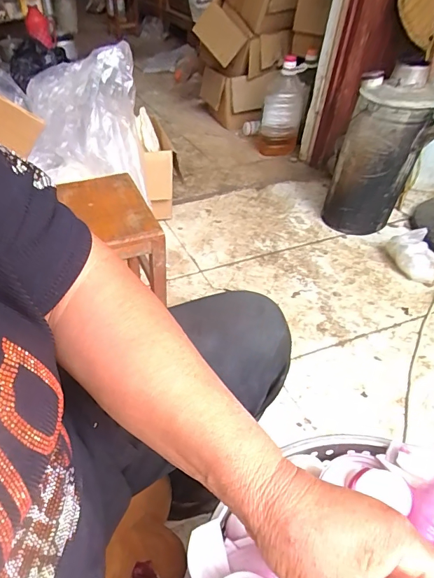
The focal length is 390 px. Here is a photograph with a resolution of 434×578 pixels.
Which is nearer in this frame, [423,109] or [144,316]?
[144,316]

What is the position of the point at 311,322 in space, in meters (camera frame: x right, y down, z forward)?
(0.245, 0.103, 1.099)

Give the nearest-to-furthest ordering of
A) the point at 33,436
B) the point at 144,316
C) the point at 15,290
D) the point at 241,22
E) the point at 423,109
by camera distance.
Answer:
the point at 33,436, the point at 15,290, the point at 144,316, the point at 423,109, the point at 241,22

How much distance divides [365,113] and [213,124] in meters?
1.13

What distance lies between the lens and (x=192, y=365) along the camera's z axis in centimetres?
25.7

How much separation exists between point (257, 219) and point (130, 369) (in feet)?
4.22

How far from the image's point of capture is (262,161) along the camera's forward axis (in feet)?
6.01

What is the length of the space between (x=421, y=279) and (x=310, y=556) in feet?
3.91

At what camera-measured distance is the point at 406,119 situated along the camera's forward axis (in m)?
1.17

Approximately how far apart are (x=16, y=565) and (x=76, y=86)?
1100mm

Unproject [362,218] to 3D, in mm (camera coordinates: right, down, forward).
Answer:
(449, -204, 1397)

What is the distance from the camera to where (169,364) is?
9.88 inches

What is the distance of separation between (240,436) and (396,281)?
1130 mm

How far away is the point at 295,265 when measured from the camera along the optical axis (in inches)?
50.88

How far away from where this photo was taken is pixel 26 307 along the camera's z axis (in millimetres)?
222

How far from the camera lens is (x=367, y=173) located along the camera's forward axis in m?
1.31

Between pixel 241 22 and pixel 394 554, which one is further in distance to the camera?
pixel 241 22

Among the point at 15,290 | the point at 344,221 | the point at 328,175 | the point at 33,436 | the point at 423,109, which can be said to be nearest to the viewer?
the point at 33,436

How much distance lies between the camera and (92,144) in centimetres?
104.8

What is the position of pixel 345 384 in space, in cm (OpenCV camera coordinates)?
(29.0, 23.0, 93.2)

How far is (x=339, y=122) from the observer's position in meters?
1.64

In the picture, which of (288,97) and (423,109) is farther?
(288,97)

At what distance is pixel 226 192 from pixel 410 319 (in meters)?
0.84
